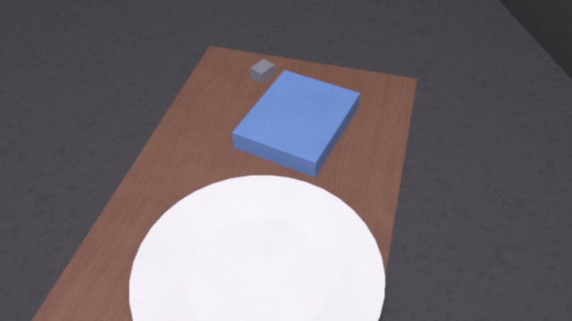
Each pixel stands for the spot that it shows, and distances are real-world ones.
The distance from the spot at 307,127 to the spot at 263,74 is 13.9 cm.
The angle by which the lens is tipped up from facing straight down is 43°.
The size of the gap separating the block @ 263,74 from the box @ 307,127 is 2.7 cm.
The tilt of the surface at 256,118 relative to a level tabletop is 0°.
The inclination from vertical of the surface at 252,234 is 90°.
